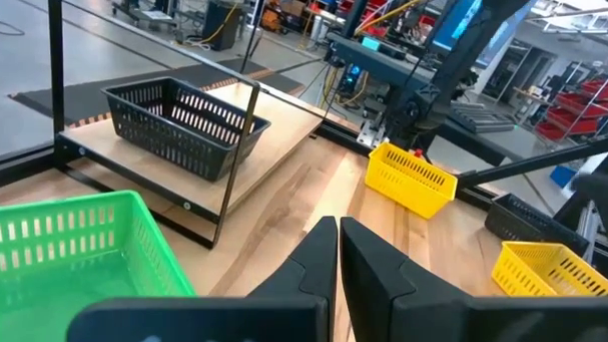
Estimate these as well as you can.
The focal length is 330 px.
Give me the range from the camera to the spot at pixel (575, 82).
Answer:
About 153.3in
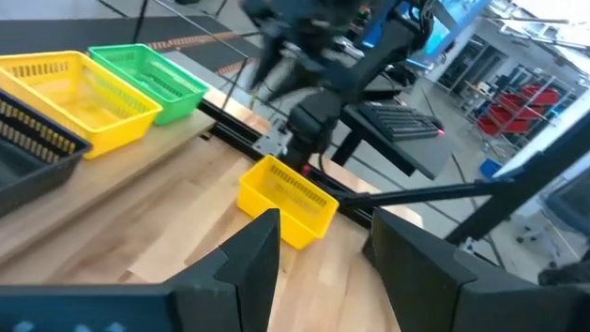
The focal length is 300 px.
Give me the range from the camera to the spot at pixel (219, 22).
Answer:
About 166.1in
